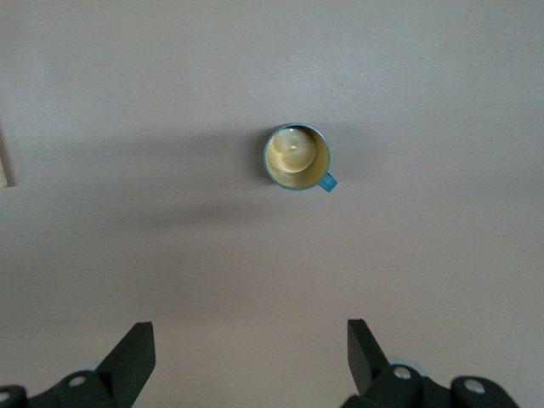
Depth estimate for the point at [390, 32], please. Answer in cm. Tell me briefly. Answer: The range from the camera to the point at [390, 32] is 44.6 cm.
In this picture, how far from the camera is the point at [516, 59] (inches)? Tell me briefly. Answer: Seen from the camera, the point at [516, 59] lies at a depth of 18.0 in.
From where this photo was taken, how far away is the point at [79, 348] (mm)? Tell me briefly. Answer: The estimated depth of the point at [79, 348] from the camera is 579 mm.
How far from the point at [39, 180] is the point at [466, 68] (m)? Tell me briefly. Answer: The real-world distance between the point at [466, 68] and the point at [39, 180] is approximately 0.649 m.
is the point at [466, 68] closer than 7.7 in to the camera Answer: No
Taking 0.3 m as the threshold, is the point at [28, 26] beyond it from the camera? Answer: Yes
